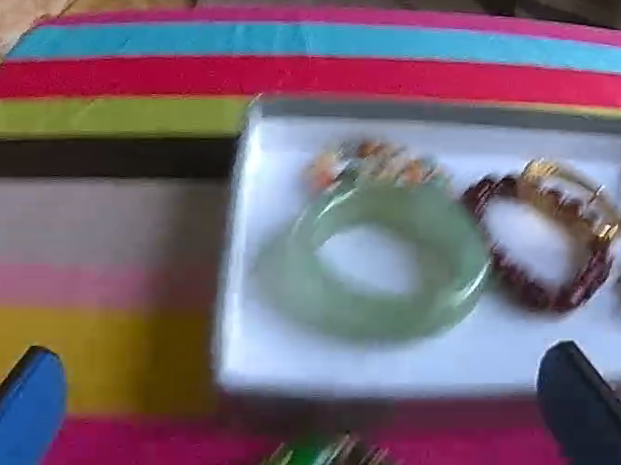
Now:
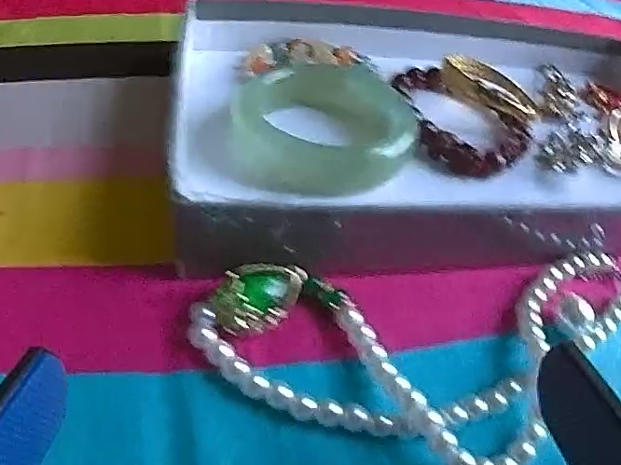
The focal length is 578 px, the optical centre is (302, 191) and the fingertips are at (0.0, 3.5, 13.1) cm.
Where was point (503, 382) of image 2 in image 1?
out of view
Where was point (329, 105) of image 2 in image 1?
[396, 229]
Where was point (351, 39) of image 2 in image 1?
[424, 139]
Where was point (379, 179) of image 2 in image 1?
[446, 325]
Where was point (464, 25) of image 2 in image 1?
[545, 117]
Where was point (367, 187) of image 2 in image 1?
[432, 334]
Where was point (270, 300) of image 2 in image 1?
out of view
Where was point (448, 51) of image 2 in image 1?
[526, 153]
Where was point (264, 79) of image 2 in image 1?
[327, 200]
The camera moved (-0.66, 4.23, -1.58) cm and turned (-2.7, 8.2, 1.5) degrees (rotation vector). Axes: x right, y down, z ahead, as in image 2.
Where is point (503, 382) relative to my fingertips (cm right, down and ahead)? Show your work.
Same point in image 1: out of view, so can't triangulate
Estimated depth: about 15.9 cm
Right of the camera: about 6.0 cm
Down from the camera: about 5.8 cm
From the fingertips = (right, down, depth) - fingertips = (6.0, 5.8, 15.9) - (0.0, 3.5, 13.1) = (6.0, 2.3, 2.8) cm
Would closing now pinch that exact spot? no
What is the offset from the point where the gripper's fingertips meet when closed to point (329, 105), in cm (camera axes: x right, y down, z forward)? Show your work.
Same point in image 1: (396, 229)
Lens distortion: small
Corrected for the turn = (396, 229) rotated by (2.7, -8.2, -1.5) degrees = (313, 200)
Shift in y = 200 - 105 = 95 px
Pixels from centre = 200 - 191 = 9 px
Depth = (focal length * move down - pixels from centre * move ahead) / shift = (578 * 4.23 - 9 * (-1.58)) / 95 = (2444.94 - (-14.22)) / 95 = 2459.16 / 95 = 25.9 cm
Right of the camera = (x - centre x) * depth / focal length = (329 - 302) * 25.9 / 578 = 1.2 cm
Down from the camera = (y - centre y) * depth / focal length = (105 - 191) * 25.9 / 578 = -3.9 cm
From the fingertips = (right, down, depth) - fingertips = (1.2, -3.9, 25.9) - (0.0, 3.5, 13.1) = (1.2, -7.4, 12.8) cm
Would closing now pinch that exact spot? no
